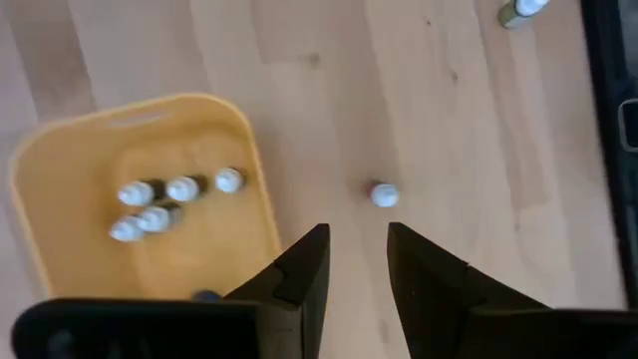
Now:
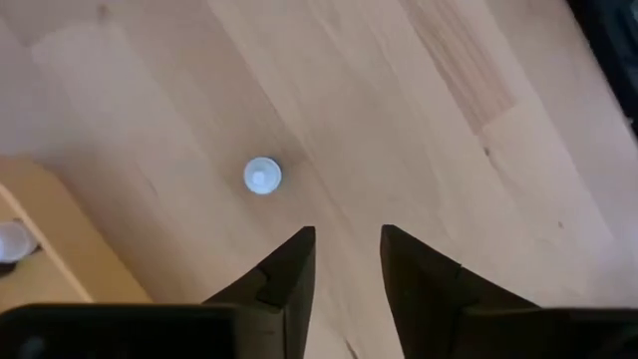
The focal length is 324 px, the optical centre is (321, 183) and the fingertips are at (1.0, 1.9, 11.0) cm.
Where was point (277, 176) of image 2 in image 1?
[396, 198]
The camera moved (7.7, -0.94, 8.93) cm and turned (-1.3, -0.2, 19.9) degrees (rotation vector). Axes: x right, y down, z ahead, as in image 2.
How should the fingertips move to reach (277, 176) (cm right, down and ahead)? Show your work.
Same point in image 1: (396, 198)
Lens distortion: small
Corrected for the turn = (396, 198) rotated by (1.3, 0.2, -19.9) degrees = (397, 164)
Shift in x = 397 - 277 = 120 px
Pixels from centre = 397 - 321 = 76 px
Depth = (focal length * move right - pixels from centre * move ahead) / shift = (324 * 7.7 - 76 * 8.93) / 120 = (2494.8 - 678.68) / 120 = 1816.12 / 120 = 15.1 cm
Right of the camera = (x - centre x) * depth / focal length = (277 - 321) * 15.1 / 324 = -2.1 cm
Down from the camera = (y - centre y) * depth / focal length = (176 - 183) * 15.1 / 324 = -0.3 cm
Offset = (right, down, depth) - fingertips = (-2.1, -0.3, 15.1) - (1.0, 1.9, 11.0) = (-3.1, -2.2, 4.1) cm
If I closed now, would that point be between the fingertips? no
